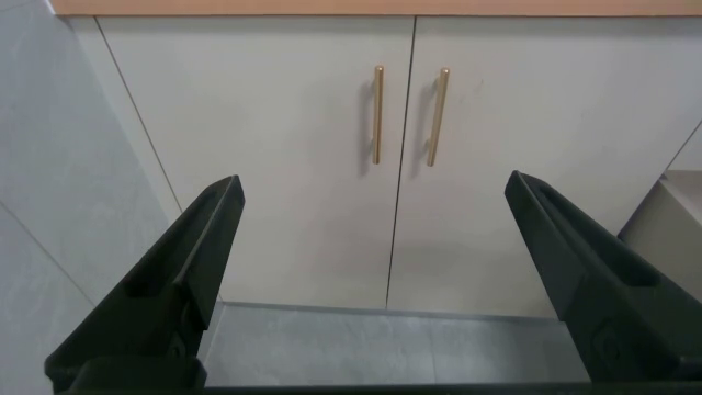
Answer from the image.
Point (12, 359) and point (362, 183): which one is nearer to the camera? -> point (12, 359)
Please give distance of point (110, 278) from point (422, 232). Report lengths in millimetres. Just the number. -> 503
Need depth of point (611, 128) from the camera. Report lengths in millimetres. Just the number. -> 461
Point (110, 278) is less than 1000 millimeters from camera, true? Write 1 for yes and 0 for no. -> 1
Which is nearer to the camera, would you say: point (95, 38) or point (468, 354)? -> point (95, 38)
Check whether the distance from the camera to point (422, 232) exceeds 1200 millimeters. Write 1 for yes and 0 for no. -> 0
